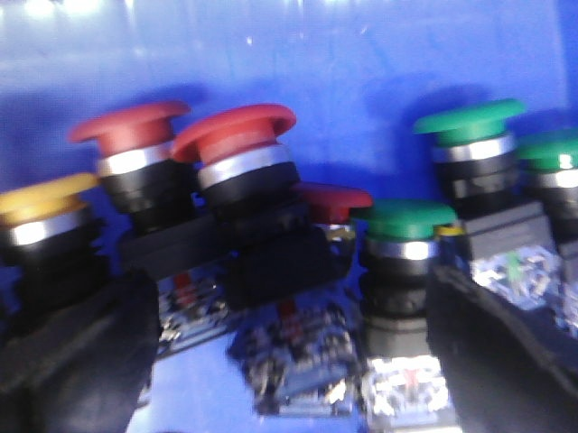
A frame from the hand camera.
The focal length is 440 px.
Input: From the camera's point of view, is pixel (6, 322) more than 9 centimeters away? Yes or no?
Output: Yes.
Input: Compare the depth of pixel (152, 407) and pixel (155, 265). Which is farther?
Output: Pixel (152, 407).
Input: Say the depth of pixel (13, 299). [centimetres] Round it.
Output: 14 centimeters.
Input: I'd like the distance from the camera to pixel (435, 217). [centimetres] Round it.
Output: 15 centimeters.
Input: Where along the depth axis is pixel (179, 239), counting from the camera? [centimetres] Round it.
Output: 14 centimeters.
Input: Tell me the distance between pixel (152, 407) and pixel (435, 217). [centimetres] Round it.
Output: 12 centimeters.
